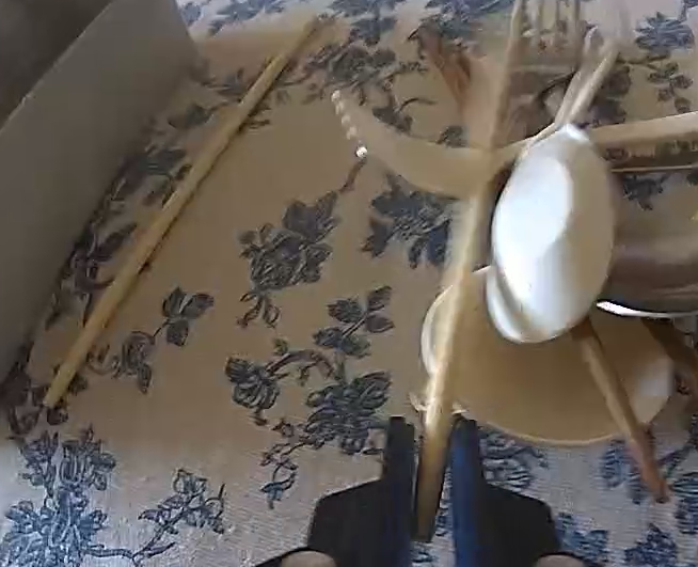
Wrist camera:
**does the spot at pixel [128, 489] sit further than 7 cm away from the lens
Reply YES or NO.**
YES

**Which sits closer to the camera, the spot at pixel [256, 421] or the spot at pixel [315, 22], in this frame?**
the spot at pixel [256, 421]

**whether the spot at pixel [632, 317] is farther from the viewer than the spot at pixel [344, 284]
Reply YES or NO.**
NO

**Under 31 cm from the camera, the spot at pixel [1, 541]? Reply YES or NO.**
YES

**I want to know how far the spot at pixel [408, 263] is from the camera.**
approximately 18.4 cm

